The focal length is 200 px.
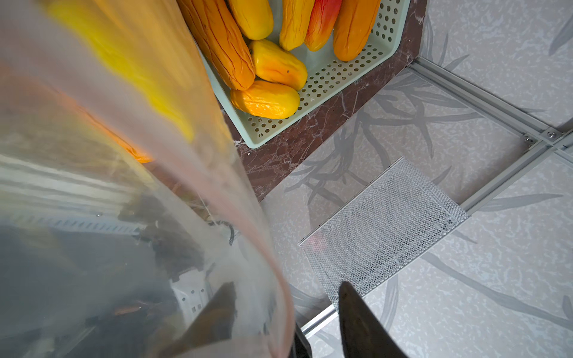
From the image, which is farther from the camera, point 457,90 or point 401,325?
point 457,90

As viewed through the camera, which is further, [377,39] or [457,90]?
[457,90]

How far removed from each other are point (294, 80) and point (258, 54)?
0.261ft

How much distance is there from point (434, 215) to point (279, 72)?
19.03 inches

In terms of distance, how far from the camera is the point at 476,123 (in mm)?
546

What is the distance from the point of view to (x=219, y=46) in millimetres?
255

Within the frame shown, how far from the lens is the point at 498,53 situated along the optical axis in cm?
45.1

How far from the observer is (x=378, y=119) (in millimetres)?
664

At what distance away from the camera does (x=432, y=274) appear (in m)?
0.501

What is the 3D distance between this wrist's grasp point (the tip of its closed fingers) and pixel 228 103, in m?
0.252

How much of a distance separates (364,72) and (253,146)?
9.96 inches

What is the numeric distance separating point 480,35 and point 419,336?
2.202ft

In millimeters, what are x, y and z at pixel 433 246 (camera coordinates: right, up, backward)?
(382, -164, -516)

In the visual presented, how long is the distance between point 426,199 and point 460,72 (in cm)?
35.6

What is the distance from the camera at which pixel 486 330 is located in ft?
1.426

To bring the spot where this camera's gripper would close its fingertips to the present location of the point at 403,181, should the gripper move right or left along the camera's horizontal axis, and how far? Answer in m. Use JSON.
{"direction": "right", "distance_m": 0.307}

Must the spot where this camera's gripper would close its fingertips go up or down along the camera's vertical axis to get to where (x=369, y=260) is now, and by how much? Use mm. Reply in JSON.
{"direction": "down", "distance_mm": 160}

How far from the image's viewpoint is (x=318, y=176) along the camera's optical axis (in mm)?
698

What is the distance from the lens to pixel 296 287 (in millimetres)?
634

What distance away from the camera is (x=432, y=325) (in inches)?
18.65

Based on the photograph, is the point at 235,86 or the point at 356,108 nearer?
the point at 235,86

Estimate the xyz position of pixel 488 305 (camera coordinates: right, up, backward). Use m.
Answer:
(0.451, -0.264, -0.444)

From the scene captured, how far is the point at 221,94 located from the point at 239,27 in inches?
3.41

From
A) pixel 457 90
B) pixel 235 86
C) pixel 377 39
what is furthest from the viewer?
pixel 457 90

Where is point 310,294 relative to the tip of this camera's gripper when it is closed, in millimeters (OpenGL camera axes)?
(77, -280, -515)

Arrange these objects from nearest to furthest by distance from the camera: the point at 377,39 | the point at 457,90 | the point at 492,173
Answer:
the point at 377,39
the point at 492,173
the point at 457,90

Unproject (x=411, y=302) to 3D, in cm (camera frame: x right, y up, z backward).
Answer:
(31.6, -29.1, -50.4)
